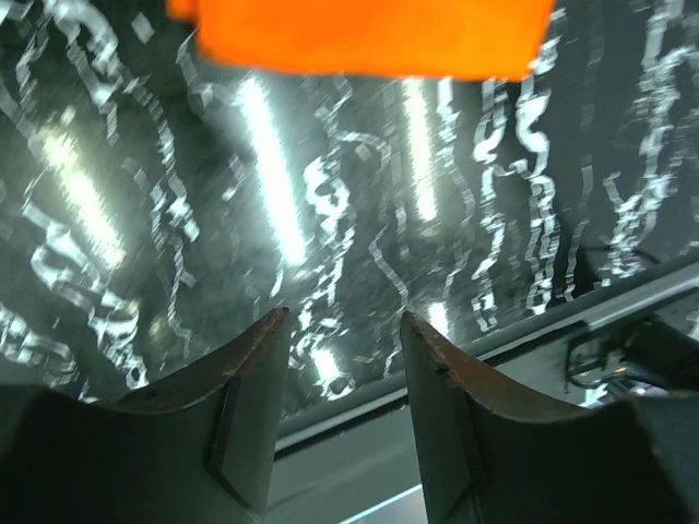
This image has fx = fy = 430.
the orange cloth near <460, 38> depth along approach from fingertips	0.178 metres.
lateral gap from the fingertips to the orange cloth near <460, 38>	0.064 metres right.
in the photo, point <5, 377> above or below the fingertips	Below.
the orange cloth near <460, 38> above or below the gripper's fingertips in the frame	Above.
